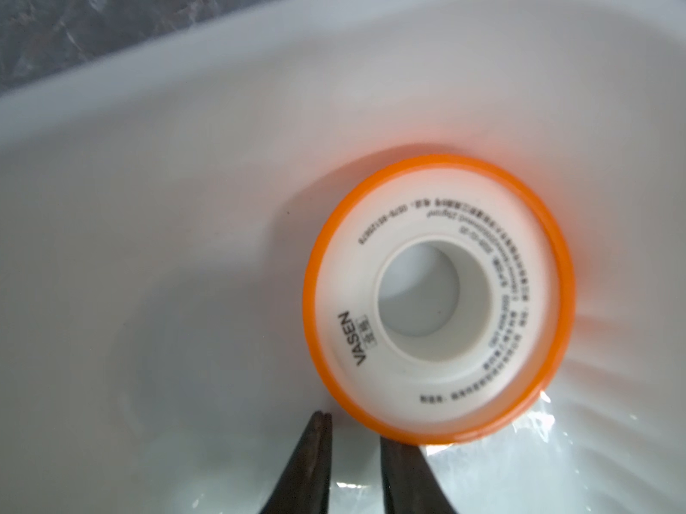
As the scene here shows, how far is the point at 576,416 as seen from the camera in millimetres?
97

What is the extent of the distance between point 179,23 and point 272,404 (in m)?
0.129

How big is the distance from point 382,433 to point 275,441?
0.046 meters

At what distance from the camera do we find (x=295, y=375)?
10.1 centimetres

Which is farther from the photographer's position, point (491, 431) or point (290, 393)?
point (290, 393)

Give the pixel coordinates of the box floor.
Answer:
[169, 223]

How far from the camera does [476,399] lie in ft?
0.252

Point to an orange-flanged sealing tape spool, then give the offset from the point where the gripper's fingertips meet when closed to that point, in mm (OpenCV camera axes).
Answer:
[512, 348], offset (42, -28, -18)

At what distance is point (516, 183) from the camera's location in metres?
0.077

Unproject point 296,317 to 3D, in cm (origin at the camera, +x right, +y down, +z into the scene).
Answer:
(-1.6, 2.0, 10.1)

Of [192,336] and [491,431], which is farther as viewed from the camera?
[192,336]

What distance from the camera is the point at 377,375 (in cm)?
7.6

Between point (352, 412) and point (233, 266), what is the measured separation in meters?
0.060

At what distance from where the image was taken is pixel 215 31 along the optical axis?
0.104m

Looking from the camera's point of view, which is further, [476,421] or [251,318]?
[251,318]

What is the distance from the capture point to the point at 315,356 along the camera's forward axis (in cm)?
7.6

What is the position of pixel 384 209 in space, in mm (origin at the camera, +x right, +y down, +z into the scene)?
(11, -11, 74)

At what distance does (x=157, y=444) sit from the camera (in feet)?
0.334

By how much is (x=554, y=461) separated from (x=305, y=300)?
4.04 inches
